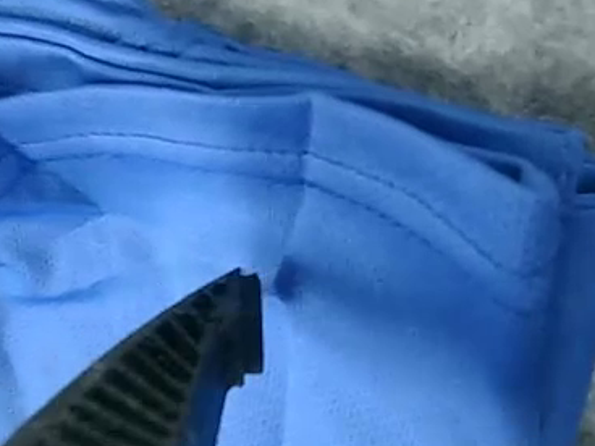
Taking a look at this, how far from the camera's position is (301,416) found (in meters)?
0.132

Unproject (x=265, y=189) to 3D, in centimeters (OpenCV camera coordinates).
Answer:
(-0.5, -0.6, 12.6)

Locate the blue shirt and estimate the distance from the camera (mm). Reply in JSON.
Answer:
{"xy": [332, 239], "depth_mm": 121}

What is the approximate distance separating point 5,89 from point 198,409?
7.5 cm

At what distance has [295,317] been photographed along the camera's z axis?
0.418ft

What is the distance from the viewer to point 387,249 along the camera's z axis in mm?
116

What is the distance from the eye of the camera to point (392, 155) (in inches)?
4.28

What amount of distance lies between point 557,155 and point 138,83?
0.069m

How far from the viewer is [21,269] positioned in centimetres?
15.5

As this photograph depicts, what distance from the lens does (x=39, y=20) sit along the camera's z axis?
0.448 ft

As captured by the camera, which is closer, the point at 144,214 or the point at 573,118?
the point at 573,118

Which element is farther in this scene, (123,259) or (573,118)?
(123,259)

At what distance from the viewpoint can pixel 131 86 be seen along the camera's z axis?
0.124 m

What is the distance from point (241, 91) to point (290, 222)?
0.024 metres

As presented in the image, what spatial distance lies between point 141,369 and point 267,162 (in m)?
0.040

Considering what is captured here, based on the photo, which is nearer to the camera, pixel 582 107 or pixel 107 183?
pixel 582 107

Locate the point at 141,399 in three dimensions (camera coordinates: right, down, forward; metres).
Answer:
(-0.021, 0.024, 0.100)

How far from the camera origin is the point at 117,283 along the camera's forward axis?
0.501 feet
